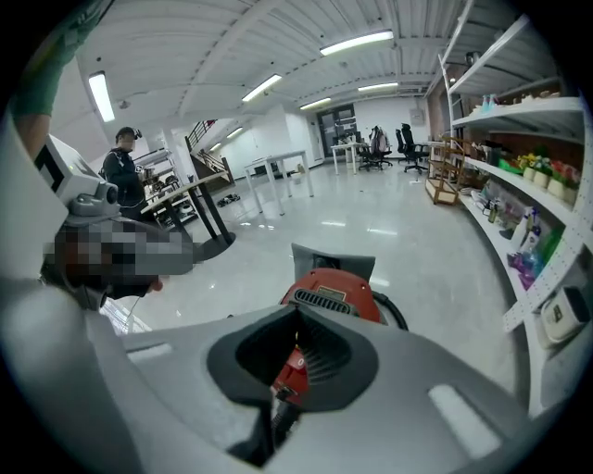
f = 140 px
<question>The spot at x=422, y=283 and the spot at x=401, y=150: how much farther off is the second one? Measure in feet. Round it.</question>
<answer>10 ft</answer>
<question>Distance between the spot at x=401, y=217 and the spot at x=365, y=263 please
Measure in feet. Round it.</question>
<answer>4 ft</answer>
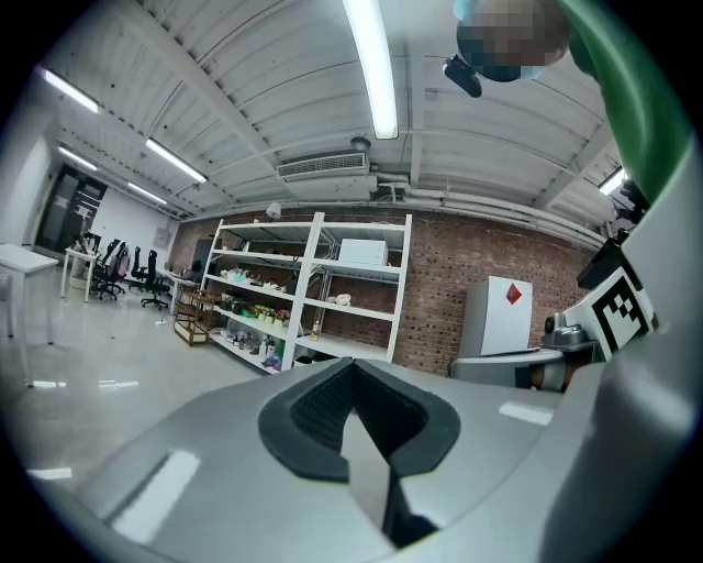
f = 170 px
<question>The spot at x=399, y=221 and the spot at x=233, y=214: how much farther off is the second one? Measure in feet. Round it.</question>
<answer>4 ft</answer>
<question>Distance between the spot at x=285, y=368 and the spot at x=399, y=221 please
Measure in feet. Round it.</question>
<answer>8 ft</answer>
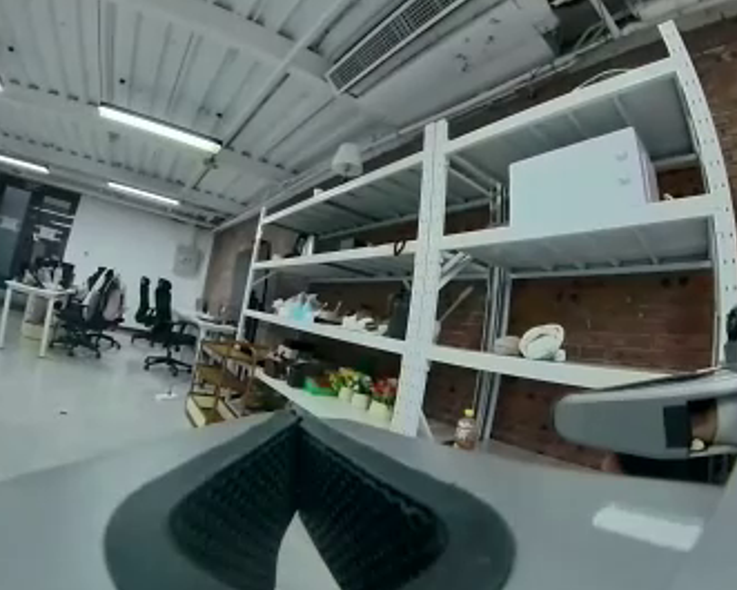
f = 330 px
<question>The spot at x=457, y=415 and the spot at x=228, y=246: how much farther off is the second one? Measure in feet. Round it.</question>
<answer>12 ft</answer>
<question>Distance between the spot at x=123, y=241 and the spot at x=457, y=415 please
Measure in feet. Round it.</question>
<answer>19 ft</answer>
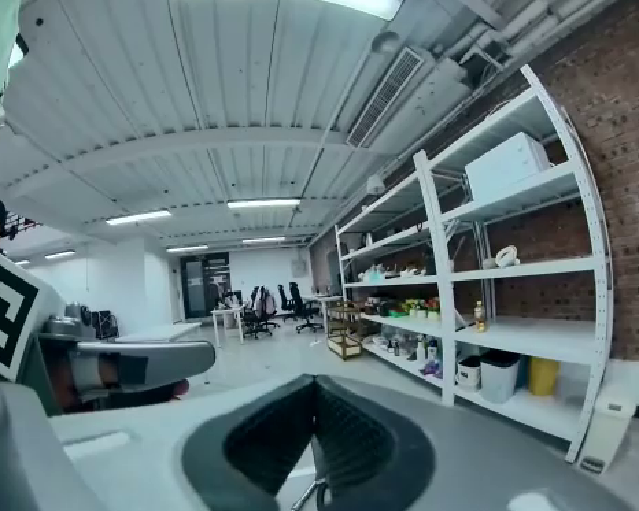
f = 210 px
<question>The spot at x=129, y=310 and the spot at x=210, y=323: how much farther off is the second one? Measure in feet. Round it.</question>
<answer>7 ft</answer>
<question>Distance between the spot at x=276, y=88 and the spot at x=210, y=323 please
Measure in feet. Round it.</question>
<answer>22 ft</answer>
